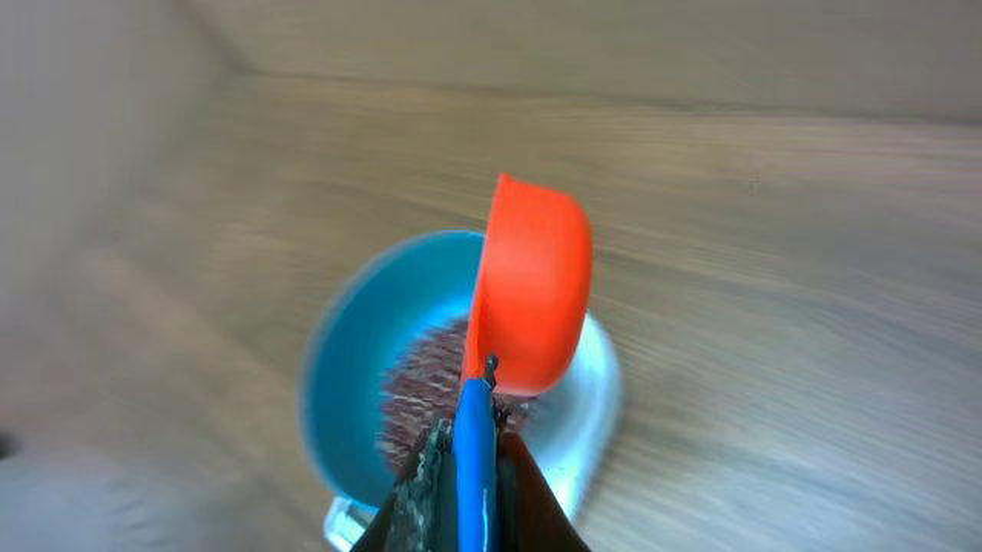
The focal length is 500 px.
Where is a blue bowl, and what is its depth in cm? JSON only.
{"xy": [407, 293], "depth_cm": 34.7}
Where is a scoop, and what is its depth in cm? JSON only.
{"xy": [537, 255], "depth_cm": 12.6}
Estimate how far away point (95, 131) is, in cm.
75.9
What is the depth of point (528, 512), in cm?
6.4
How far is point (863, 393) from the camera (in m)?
0.275
